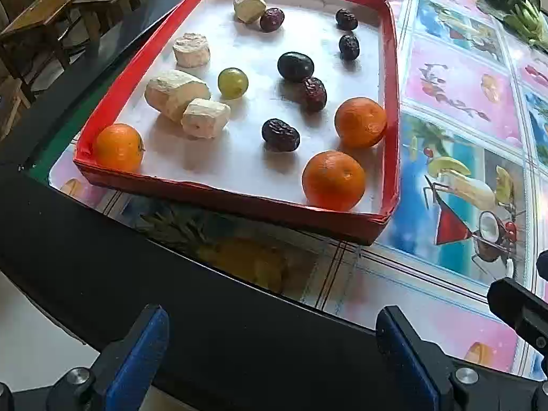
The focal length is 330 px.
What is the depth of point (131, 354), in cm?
8.1
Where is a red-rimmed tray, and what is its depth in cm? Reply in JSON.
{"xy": [230, 173], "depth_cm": 21.0}
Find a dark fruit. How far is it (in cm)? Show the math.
Position in the image: (277, 134)
Endpoints: (262, 126), (297, 147)
Size in pixels = sqrt((297 - 262)^2 + (147 - 126)^2) = 41 px
Physical size ≈ 2.7 cm
Depth = focal length * physical size / size in pixels = 330 * 2.7 / 41 = 21.7 cm
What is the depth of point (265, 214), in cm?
18.4
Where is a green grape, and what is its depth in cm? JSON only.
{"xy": [233, 82], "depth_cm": 22.4}
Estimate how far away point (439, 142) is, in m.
0.232
